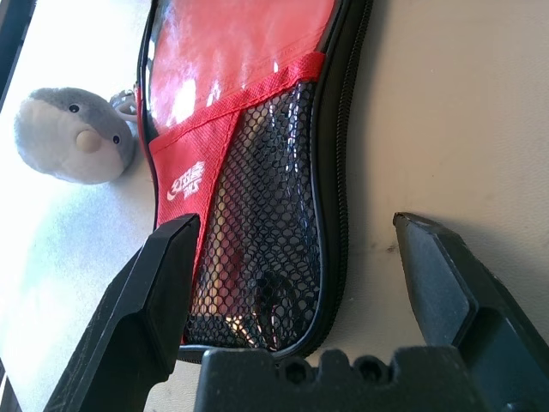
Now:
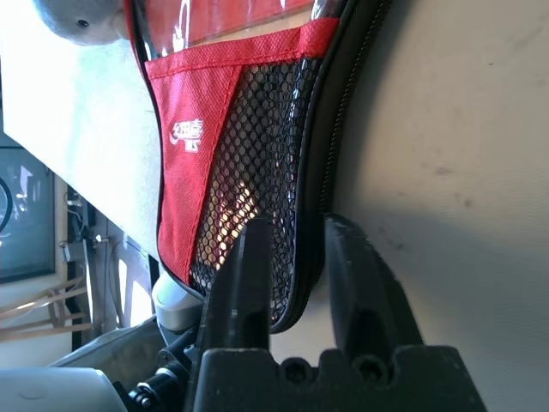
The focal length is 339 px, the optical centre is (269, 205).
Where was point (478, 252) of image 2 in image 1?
out of view
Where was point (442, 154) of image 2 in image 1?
out of view
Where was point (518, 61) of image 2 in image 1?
out of view
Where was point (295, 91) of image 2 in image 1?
moved
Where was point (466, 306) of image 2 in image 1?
out of view
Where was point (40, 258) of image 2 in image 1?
out of view
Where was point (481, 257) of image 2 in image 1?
out of view
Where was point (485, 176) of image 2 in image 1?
out of view
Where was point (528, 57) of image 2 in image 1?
out of view
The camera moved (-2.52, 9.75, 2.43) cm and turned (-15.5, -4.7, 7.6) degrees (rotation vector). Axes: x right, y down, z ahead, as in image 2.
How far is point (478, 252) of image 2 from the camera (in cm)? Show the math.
Same point in image 1: out of view, so can't triangulate
Estimated depth ≈ 12.3 cm
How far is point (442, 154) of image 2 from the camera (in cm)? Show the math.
Same point in image 1: out of view, so can't triangulate
Estimated depth ≈ 13.0 cm
